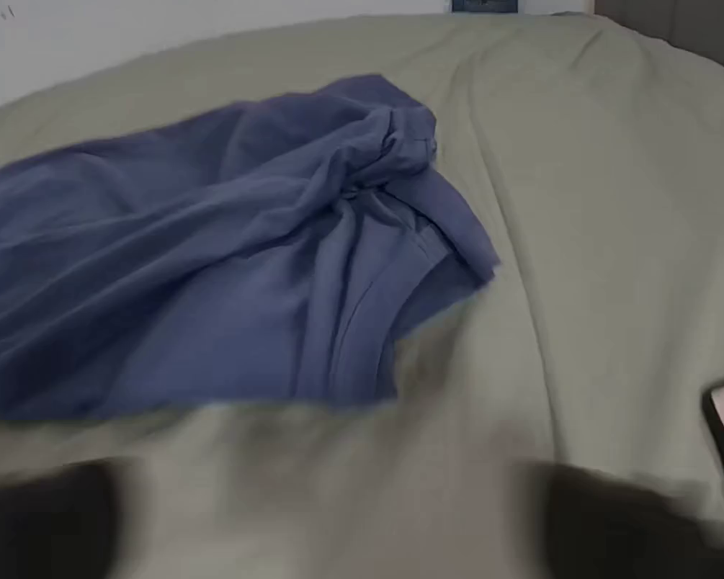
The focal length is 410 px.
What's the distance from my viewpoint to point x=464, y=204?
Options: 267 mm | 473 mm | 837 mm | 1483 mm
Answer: 267 mm
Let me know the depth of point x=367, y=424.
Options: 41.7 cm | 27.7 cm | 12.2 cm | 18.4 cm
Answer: 18.4 cm
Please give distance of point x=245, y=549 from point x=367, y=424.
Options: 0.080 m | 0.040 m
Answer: 0.080 m
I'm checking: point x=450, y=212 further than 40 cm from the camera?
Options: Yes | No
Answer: No
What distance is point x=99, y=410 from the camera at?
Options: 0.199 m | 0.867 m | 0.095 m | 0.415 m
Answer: 0.199 m
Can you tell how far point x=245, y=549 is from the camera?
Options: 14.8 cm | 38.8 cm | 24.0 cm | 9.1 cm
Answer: 14.8 cm
